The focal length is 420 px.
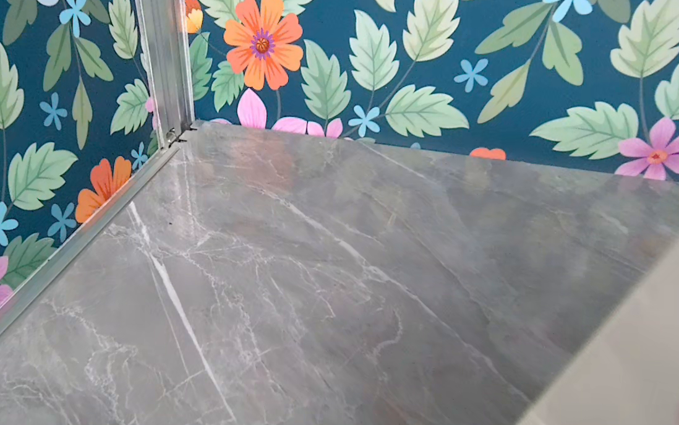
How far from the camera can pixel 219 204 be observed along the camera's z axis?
0.331 meters

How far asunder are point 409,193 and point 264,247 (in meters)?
0.138

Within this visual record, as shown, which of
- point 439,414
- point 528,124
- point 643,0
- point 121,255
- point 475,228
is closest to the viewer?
point 439,414

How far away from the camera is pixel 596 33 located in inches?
16.23

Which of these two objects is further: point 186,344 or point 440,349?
point 440,349

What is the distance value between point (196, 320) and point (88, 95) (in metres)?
0.253

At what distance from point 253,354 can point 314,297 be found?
0.056 m

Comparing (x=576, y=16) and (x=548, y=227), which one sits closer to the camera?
(x=548, y=227)

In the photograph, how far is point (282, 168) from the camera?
0.387 meters

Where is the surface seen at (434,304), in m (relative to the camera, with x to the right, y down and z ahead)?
(0.055, 0.054, 0.273)

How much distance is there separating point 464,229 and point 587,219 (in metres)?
0.098

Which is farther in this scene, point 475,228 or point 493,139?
point 493,139

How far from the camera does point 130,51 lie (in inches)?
15.98

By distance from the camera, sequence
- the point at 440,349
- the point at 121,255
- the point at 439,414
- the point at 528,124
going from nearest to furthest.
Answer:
the point at 439,414 < the point at 440,349 < the point at 121,255 < the point at 528,124

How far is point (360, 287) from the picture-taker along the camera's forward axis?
0.277m

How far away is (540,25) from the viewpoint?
1.352 ft

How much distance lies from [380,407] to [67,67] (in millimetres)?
348

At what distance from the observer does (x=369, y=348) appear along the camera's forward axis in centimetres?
23.8

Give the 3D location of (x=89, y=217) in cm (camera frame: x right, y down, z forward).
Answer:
(-25.0, 0.3, 37.3)

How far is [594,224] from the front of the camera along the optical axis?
0.364 metres

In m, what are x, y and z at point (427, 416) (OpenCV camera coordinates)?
(0.041, 0.093, 0.212)

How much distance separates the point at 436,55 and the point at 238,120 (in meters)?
0.218

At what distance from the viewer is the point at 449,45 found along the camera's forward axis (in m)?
0.426
